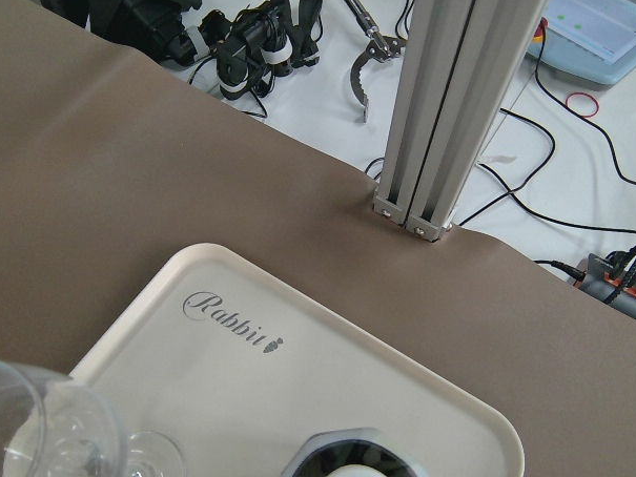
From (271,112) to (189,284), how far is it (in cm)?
31.4

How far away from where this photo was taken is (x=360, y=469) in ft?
0.454

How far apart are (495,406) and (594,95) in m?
0.493

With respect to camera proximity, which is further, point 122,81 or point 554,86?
point 554,86

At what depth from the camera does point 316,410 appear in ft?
1.170

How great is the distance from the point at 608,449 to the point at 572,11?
60.7 cm

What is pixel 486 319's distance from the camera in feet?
1.281

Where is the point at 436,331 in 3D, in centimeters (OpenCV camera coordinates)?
(9.4, 7.4, 38.6)

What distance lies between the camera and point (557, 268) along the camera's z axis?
51.2 cm

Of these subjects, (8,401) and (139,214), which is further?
(139,214)

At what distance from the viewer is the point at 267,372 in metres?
0.370

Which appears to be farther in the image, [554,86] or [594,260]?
[554,86]

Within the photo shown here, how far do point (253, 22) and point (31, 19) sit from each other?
270 millimetres

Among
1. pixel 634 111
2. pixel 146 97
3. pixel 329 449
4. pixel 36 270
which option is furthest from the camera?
pixel 634 111

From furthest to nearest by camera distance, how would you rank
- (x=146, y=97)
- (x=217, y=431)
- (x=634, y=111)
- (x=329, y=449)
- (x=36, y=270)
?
1. (x=634, y=111)
2. (x=146, y=97)
3. (x=36, y=270)
4. (x=217, y=431)
5. (x=329, y=449)

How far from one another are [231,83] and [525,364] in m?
0.452

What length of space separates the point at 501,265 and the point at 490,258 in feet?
0.035

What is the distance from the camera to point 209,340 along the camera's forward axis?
382mm

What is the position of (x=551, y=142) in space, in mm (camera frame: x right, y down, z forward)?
(294, -121, 614)

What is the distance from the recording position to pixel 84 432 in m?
0.192

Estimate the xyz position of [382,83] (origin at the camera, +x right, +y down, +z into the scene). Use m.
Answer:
(0.087, -0.212, 0.665)

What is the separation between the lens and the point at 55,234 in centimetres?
43.1

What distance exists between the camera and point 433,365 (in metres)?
0.373
